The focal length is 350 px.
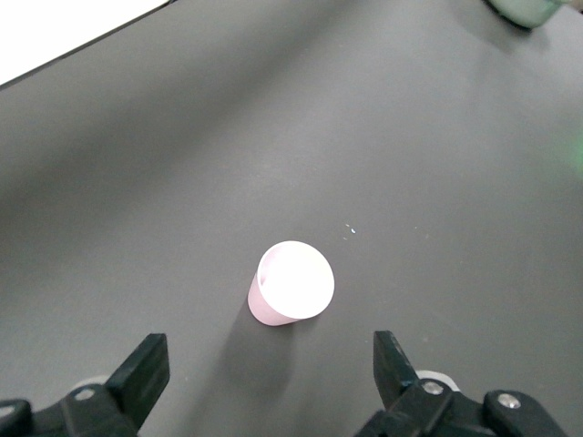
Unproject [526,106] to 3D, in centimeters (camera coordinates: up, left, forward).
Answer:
(28.3, -56.4, 85.1)

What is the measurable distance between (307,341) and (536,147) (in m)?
0.712

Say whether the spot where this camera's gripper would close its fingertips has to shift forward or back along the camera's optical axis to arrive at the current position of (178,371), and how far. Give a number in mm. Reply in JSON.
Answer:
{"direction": "forward", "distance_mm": 170}

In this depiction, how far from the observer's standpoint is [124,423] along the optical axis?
8.5 cm

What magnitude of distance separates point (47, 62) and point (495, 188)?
2.380 ft

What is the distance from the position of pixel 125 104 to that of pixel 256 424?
0.406 metres

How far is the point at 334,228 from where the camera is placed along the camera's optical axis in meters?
0.477

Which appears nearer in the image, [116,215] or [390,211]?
[116,215]

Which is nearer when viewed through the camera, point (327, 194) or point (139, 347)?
point (139, 347)

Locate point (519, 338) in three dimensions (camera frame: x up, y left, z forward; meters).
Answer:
(-0.167, -0.325, 0.505)

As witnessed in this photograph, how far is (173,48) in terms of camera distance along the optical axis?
52.2 centimetres

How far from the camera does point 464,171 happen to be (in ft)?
2.101

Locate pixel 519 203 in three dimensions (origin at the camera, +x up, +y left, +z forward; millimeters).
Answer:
(36, -423, 657)

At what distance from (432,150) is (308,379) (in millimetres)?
458

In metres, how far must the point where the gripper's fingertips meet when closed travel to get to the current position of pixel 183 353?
0.214

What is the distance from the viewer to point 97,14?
0.505m

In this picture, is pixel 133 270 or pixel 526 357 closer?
pixel 133 270

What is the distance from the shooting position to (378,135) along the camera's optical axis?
1.966ft

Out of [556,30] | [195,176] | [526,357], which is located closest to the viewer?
[195,176]

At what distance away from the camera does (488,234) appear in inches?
23.01

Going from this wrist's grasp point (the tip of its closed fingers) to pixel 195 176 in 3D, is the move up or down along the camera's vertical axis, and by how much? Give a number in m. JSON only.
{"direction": "up", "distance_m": 0.120}

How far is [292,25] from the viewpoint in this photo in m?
0.657

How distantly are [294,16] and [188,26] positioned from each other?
222 mm

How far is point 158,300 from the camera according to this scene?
0.357m

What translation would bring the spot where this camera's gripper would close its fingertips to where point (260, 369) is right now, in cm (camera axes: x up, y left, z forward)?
(-8.9, 2.5, 19.7)

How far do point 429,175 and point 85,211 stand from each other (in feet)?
1.673

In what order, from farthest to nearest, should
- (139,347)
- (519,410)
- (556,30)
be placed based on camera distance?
(556,30), (139,347), (519,410)
